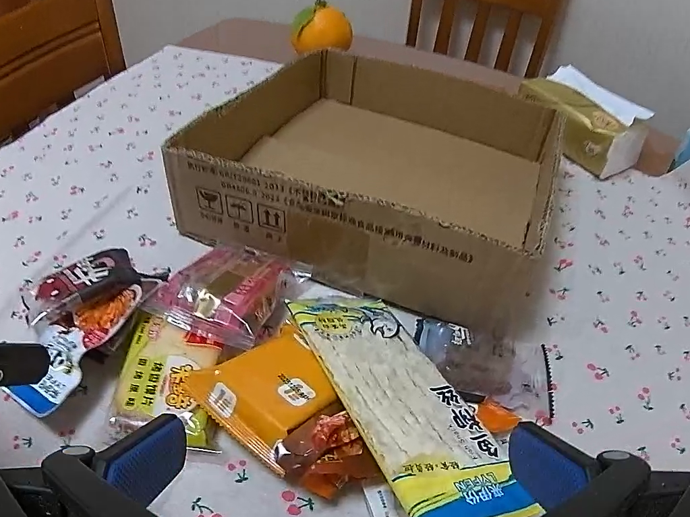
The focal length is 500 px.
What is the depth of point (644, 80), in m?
1.085
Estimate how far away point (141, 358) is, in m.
0.270
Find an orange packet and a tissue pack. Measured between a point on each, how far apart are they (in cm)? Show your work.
Orange packet: pixel (266, 390), depth ≈ 25.0 cm
Tissue pack: pixel (589, 127), depth ≈ 45.9 cm
Gap in the image plane ≈ 37.3 cm
Depth gap = 45.9 - 25.0 = 20.9 cm
Total distance = √(gap in the image plane² + depth gap²) = √(37.3² + 20.9²) = 42.8 cm
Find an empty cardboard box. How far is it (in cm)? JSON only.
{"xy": [353, 222], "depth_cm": 29.5}
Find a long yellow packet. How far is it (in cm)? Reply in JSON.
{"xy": [421, 410], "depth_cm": 24.1}
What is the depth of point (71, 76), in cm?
57.1
